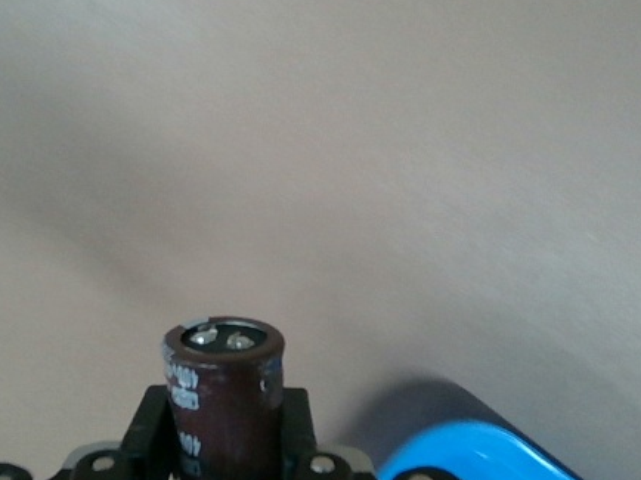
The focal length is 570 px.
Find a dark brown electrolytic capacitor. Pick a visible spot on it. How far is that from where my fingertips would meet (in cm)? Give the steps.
Where the fingertips would meet: pixel (225, 439), depth ≈ 16.4 cm
Dark brown electrolytic capacitor: pixel (225, 387), depth ≈ 12.8 cm
Ahead = object depth - fingertip depth = 12.8 - 16.4 = -3.6 cm
Right of the fingertips ≈ 0.2 cm
Down from the fingertips ≈ -2.5 cm
Straight-line distance = √(ahead² + right² + down²) = √((-3.6)² + 0.2² + (-2.5)²) = 4.4 cm
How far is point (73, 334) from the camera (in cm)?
28.8
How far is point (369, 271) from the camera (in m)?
0.273
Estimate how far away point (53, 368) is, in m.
0.292
